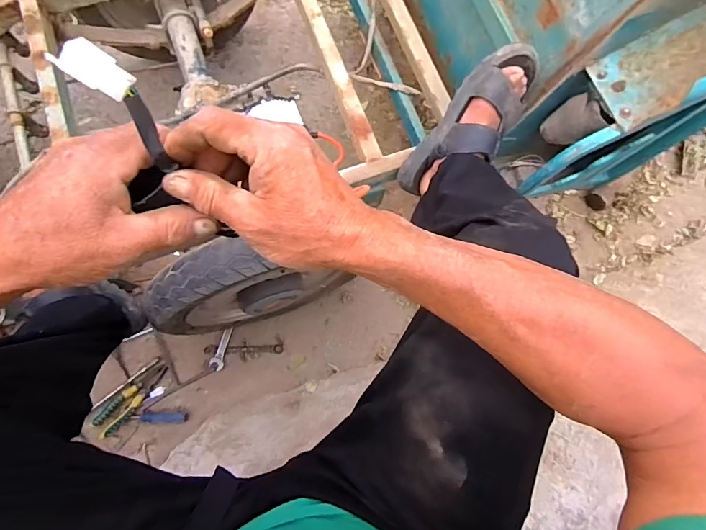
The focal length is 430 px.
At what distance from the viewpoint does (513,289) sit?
0.866ft

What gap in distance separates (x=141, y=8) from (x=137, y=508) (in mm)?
1078

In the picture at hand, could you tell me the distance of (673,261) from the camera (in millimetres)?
1056

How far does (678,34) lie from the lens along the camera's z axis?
60.1 centimetres

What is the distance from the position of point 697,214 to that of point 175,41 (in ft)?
4.29

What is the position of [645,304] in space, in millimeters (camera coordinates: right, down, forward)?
(681, 91, 1016)

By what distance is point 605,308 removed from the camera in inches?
10.17

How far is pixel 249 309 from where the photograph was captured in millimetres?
792

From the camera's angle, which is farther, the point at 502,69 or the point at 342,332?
the point at 342,332

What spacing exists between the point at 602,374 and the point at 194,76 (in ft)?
3.05

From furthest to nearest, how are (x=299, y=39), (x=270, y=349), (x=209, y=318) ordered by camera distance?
(x=299, y=39)
(x=270, y=349)
(x=209, y=318)

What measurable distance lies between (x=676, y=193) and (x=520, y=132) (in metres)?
0.62

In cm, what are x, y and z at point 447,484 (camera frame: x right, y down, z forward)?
(8.2, 19.1, 37.8)

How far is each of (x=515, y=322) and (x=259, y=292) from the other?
1.910 feet

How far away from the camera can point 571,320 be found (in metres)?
0.26

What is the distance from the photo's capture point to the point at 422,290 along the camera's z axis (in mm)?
270

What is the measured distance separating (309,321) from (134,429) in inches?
17.59

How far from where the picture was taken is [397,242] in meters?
0.27

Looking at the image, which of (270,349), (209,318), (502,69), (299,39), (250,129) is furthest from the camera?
(299,39)

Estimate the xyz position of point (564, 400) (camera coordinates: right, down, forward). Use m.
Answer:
(0.132, 0.084, 0.272)

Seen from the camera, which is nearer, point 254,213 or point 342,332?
point 254,213

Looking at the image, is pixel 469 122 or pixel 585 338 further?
pixel 469 122

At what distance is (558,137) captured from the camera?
72.9cm
